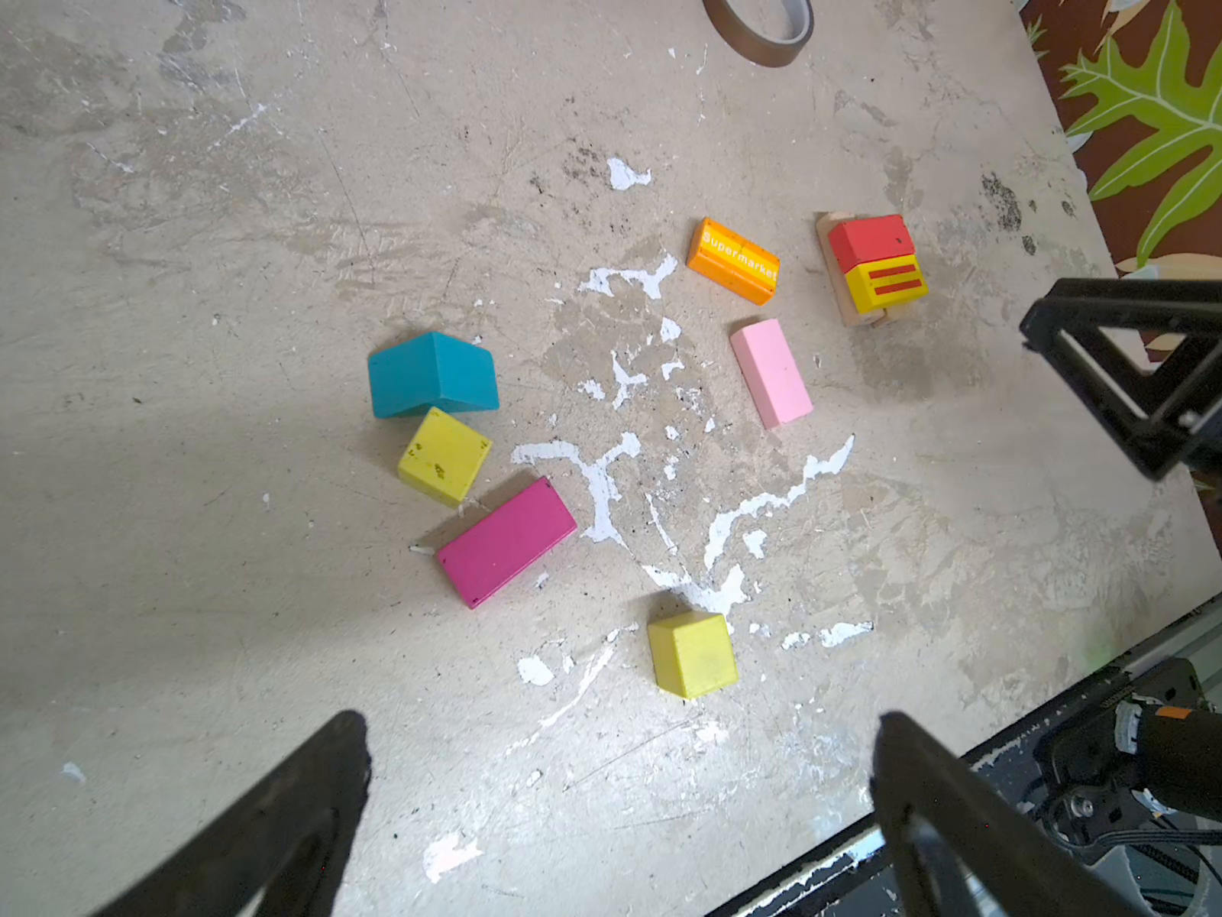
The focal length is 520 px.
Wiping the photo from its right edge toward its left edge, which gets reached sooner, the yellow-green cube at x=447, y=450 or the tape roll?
the tape roll
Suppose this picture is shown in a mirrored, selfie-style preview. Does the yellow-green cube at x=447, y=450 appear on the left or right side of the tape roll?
right
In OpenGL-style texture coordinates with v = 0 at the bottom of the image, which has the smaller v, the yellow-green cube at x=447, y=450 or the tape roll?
the yellow-green cube
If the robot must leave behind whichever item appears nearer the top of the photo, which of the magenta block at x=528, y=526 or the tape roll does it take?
the magenta block
